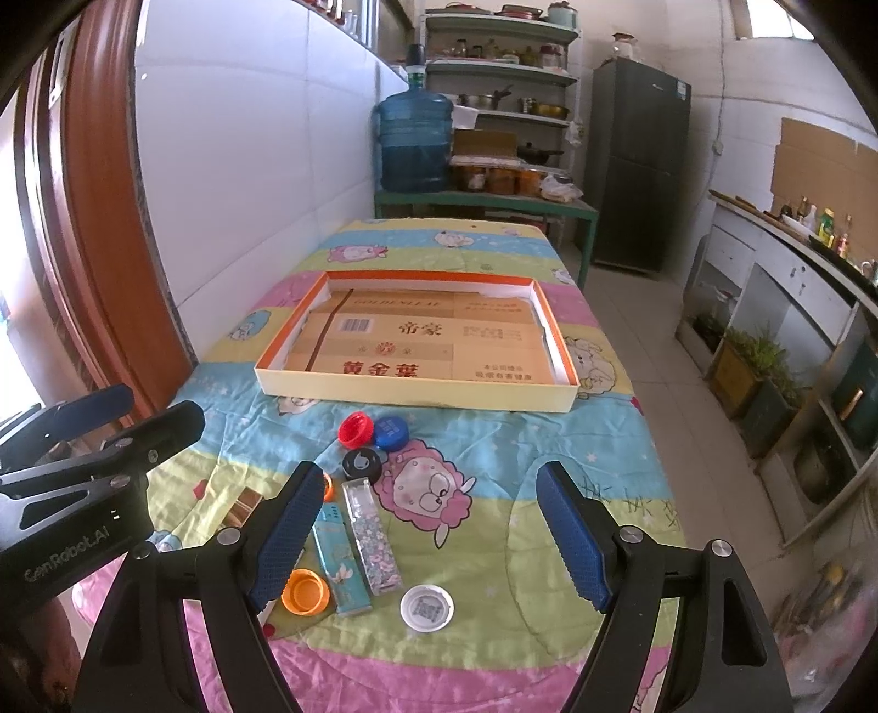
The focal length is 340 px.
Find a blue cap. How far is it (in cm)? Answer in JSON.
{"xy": [391, 429], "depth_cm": 26.6}
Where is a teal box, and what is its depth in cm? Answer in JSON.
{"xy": [330, 536], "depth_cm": 19.8}
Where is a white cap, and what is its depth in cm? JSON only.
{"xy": [425, 607], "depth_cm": 17.0}
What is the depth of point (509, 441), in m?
0.272
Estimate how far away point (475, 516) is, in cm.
22.2
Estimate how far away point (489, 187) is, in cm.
108.7
